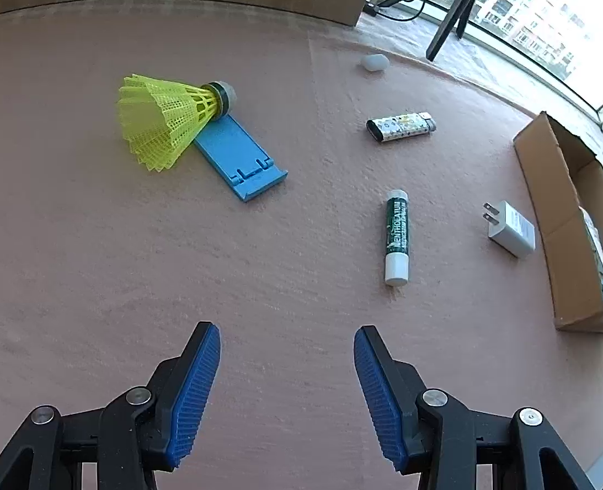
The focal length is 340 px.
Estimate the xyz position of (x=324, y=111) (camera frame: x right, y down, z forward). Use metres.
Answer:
(0.020, -0.113, 0.272)

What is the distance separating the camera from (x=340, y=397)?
0.597 feet

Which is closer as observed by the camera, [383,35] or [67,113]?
[67,113]

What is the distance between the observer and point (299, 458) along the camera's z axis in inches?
6.30

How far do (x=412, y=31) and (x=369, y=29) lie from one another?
9.9 cm

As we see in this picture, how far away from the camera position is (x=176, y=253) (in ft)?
0.61

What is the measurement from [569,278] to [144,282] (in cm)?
36.6

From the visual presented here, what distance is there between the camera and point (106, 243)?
0.572 ft

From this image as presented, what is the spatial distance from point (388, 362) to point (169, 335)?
123mm

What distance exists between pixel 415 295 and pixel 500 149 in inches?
9.97

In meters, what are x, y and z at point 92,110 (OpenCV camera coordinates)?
(-0.156, -0.101, 0.205)

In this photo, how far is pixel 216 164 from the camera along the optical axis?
0.21 meters

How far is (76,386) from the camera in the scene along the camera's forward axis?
138 mm

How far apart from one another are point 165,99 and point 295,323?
0.15 metres

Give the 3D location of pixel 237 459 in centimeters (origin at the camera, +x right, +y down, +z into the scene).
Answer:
(-3.2, 11.3, 15.1)

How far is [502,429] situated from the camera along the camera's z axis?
0.06 meters

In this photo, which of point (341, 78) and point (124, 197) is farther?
point (341, 78)

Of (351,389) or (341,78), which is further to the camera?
(341,78)

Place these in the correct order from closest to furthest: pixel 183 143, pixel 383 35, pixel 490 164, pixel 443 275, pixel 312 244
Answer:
1. pixel 183 143
2. pixel 312 244
3. pixel 443 275
4. pixel 490 164
5. pixel 383 35

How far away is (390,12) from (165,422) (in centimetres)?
57.4

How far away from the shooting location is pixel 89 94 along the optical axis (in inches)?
8.26

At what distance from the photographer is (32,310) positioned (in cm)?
14.4

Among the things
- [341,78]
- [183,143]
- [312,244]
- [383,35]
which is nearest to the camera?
[183,143]
